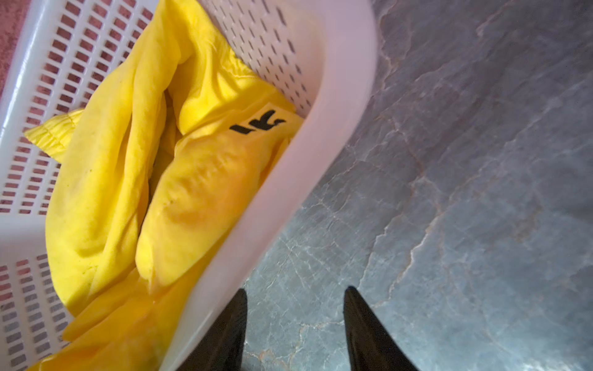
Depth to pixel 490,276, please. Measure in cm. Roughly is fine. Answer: I'd say 12 cm.
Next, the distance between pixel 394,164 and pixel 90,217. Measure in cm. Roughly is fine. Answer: Estimated: 21 cm.
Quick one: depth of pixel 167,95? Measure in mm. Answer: 155 mm, roughly.
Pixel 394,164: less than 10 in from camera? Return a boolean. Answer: True
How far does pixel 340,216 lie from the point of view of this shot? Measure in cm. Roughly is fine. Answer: It's about 16 cm away.
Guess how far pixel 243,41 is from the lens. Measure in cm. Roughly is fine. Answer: It's about 13 cm away.
